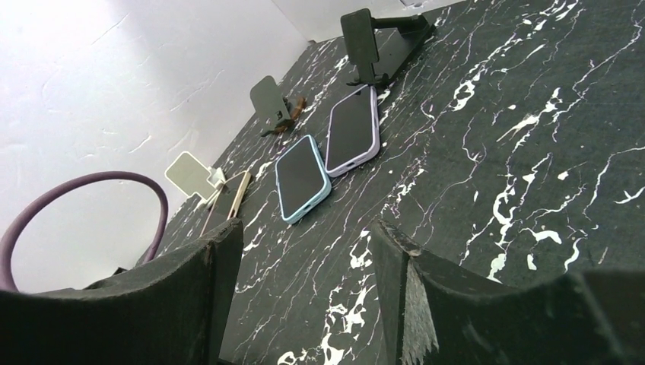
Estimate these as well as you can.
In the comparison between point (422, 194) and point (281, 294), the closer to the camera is point (422, 194).
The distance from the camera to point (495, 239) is 234 mm.
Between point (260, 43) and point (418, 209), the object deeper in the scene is point (260, 43).
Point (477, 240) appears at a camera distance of 242 mm.
